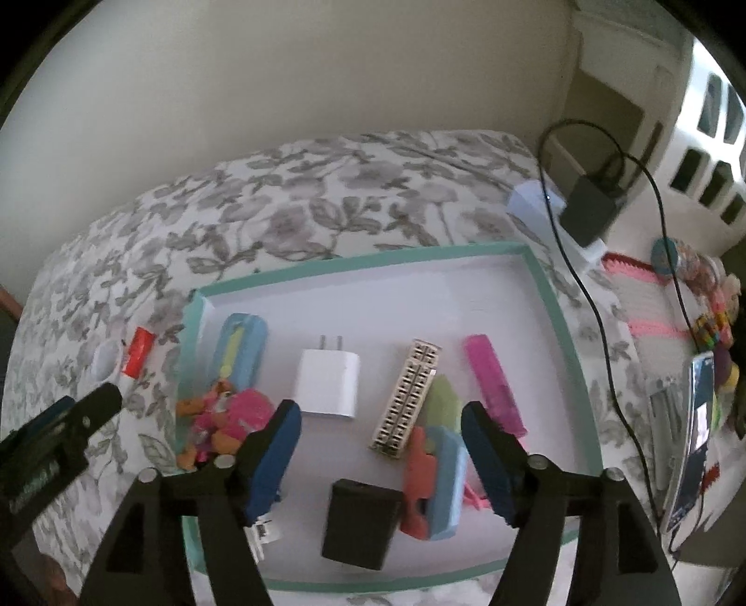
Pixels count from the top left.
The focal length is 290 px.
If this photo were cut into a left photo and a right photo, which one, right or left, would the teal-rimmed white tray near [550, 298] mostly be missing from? Left.
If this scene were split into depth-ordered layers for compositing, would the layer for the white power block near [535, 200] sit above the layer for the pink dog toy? No.
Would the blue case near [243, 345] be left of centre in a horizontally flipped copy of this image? No.
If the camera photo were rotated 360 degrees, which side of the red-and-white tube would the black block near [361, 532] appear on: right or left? Right.
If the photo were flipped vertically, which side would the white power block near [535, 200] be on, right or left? Right.
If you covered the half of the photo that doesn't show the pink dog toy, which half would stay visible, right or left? Left.
